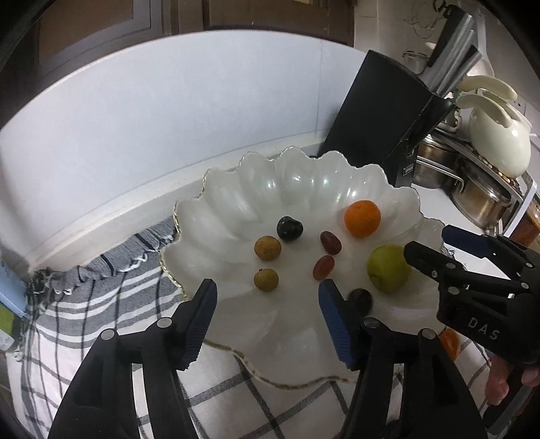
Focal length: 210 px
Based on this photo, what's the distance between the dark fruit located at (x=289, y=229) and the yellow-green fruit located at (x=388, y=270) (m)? about 0.115 metres
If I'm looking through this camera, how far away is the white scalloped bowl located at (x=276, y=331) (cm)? about 16.4 centimetres
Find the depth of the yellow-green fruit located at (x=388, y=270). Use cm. about 16.5 centimetres
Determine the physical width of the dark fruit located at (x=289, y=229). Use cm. about 3.0 centimetres
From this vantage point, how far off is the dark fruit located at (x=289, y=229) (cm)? about 22.9 centimetres
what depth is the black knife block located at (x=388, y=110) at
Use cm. about 20.1 centimetres
